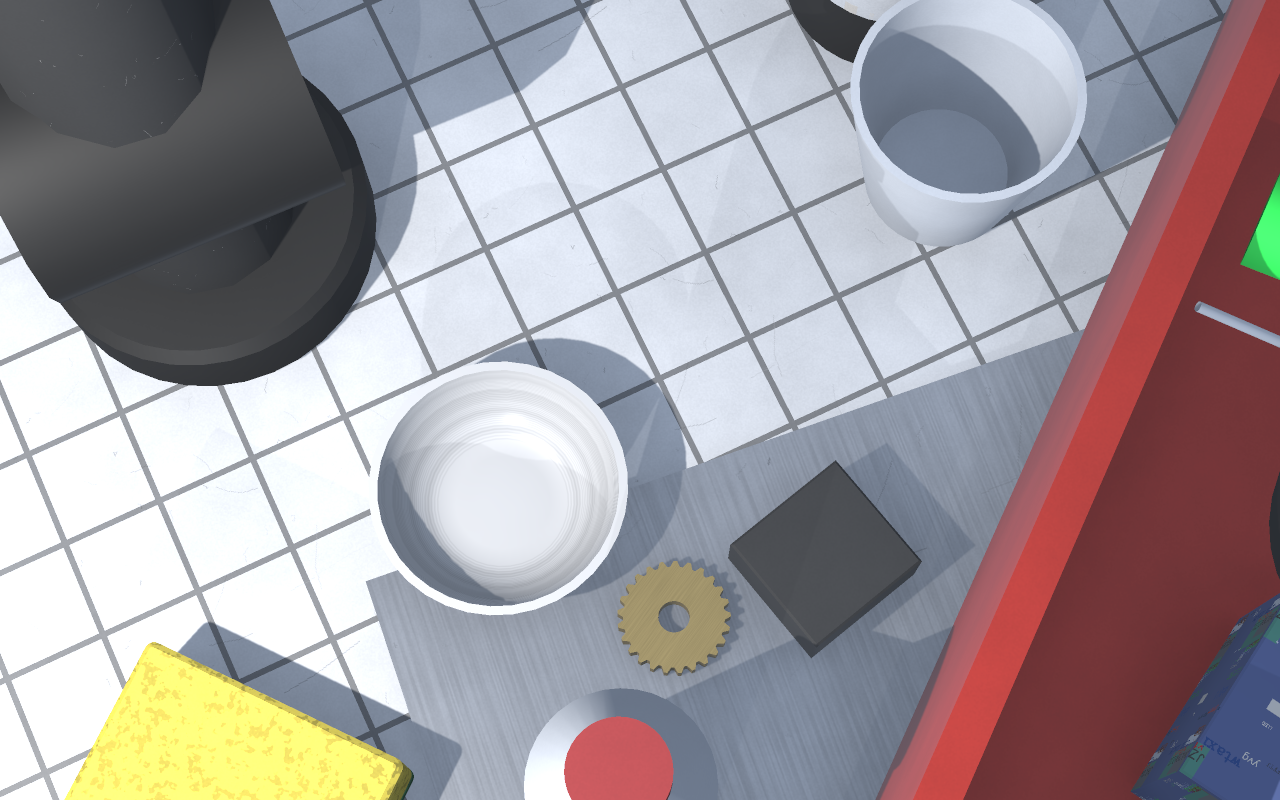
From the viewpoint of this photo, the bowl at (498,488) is 77 cm away.
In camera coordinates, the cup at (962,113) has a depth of 81 cm.
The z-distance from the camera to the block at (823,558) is 74 cm.
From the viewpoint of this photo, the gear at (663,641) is 75 cm away.
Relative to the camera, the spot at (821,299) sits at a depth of 79 cm.
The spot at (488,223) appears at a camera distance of 80 cm.
